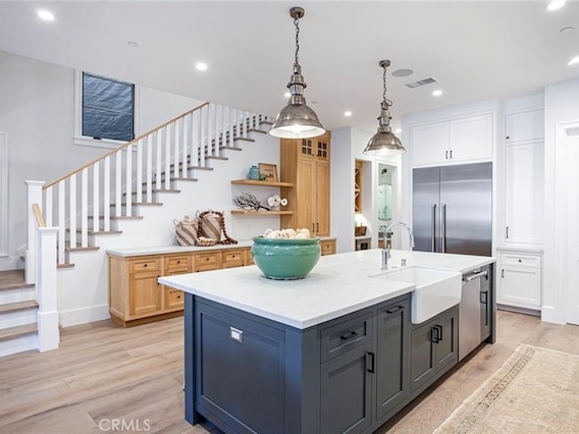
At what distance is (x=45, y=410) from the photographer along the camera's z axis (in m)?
2.40

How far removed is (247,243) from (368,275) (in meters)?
3.09

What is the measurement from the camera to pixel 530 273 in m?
4.65

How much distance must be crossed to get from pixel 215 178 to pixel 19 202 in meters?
2.69

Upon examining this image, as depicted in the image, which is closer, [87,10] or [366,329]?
[366,329]

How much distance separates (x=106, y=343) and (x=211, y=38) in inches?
122

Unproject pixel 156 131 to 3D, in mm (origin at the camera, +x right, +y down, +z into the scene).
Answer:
(-1870, -1196, 5045)

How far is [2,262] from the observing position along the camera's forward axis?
4.82 meters

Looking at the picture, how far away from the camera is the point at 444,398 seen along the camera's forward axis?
2546mm

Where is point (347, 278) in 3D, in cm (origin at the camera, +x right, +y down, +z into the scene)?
(39, 42, 245)

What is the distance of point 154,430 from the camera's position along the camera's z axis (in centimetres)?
217

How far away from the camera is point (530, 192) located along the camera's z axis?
4791 mm

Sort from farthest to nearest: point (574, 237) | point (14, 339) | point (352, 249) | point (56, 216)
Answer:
1. point (352, 249)
2. point (56, 216)
3. point (574, 237)
4. point (14, 339)

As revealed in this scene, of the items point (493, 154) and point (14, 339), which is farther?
point (493, 154)

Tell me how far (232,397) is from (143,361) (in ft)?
5.26

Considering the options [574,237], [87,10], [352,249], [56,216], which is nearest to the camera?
[87,10]

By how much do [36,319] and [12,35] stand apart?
2.65 meters

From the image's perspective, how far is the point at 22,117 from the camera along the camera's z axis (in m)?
4.95

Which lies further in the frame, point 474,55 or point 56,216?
point 56,216

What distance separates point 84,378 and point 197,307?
1.45m

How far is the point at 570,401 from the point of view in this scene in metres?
2.50

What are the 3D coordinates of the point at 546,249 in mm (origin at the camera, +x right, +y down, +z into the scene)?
(3136, 392, 4388)

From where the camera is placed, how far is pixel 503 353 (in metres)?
3.39
